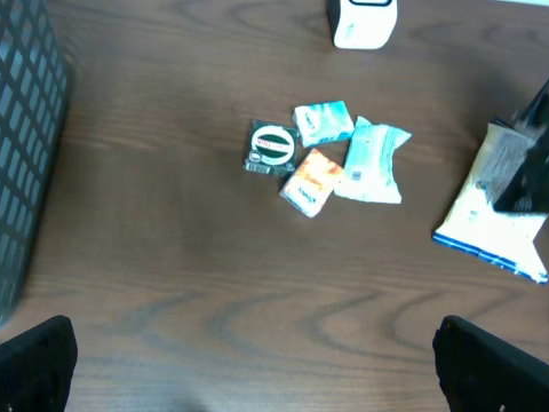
To be level with the teal packet seen at column 324, row 121, the gripper must still advance 424 millimetres.
The lateral correction needed for the teal packet seen at column 324, row 121 is to the right.
